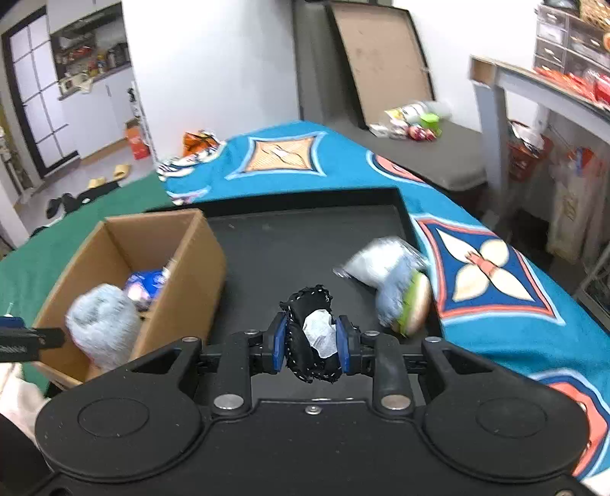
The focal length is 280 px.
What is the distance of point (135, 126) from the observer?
5.331ft

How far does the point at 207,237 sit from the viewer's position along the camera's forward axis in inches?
10.46

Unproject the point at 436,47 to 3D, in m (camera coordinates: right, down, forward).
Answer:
(0.408, -0.671, 0.693)

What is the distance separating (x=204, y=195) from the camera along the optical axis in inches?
18.88

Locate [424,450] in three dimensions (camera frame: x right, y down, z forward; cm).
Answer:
(2.1, 3.7, 4.0)

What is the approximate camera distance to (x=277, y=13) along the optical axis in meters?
1.15

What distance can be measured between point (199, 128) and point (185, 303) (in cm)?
146.1

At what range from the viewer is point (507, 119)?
13.69 inches

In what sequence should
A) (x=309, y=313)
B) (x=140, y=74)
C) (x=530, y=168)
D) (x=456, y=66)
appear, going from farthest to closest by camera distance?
1. (x=140, y=74)
2. (x=456, y=66)
3. (x=530, y=168)
4. (x=309, y=313)

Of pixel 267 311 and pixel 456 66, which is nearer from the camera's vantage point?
pixel 267 311

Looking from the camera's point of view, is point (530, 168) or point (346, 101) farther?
point (346, 101)

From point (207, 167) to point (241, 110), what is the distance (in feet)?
3.63

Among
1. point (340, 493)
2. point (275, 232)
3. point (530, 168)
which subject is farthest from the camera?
point (530, 168)

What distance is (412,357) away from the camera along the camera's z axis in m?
0.09

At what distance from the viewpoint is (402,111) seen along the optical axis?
2.269 ft

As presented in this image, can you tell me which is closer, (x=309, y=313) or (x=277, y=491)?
(x=277, y=491)

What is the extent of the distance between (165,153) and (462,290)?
1.57m

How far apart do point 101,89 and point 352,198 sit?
2.59 meters

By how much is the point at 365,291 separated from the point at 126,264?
0.30m

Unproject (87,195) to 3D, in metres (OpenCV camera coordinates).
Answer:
(-1.064, -0.261, 1.013)

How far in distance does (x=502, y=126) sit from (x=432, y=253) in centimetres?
26.3

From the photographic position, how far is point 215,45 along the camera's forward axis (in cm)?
112.9

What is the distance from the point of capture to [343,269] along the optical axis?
1.061 feet
